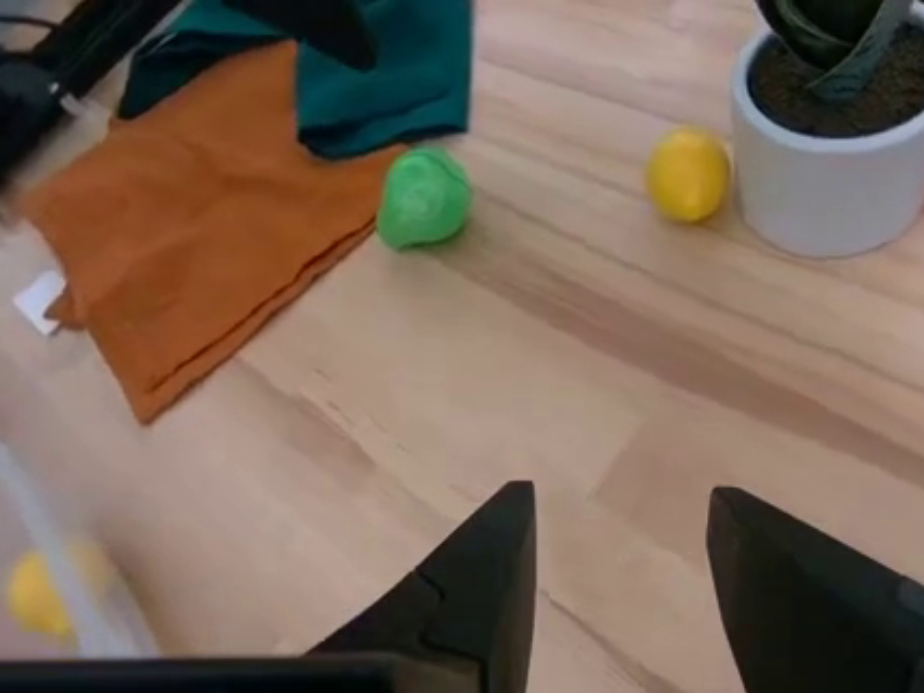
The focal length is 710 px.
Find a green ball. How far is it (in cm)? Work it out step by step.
Pixel: (427, 198)
Opposite edges: (424, 148), (424, 243)
Apparent size = 243 - 148 = 95 px
Actual size ~ 5.1 cm
Depth = focal length * actual size / apparent size = 710 * 5.1 / 95 = 38.1 cm
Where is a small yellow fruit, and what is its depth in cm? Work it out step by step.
Pixel: (691, 172)
Opposite edges: (689, 128), (689, 221)
Apparent size = 221 - 128 = 93 px
Actual size ~ 4.6 cm
Depth = focal length * actual size / apparent size = 710 * 4.6 / 93 = 35.1 cm
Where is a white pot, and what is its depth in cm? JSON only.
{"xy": [832, 191], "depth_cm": 30.6}
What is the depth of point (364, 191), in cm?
44.5
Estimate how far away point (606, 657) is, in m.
0.29
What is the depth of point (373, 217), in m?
0.44
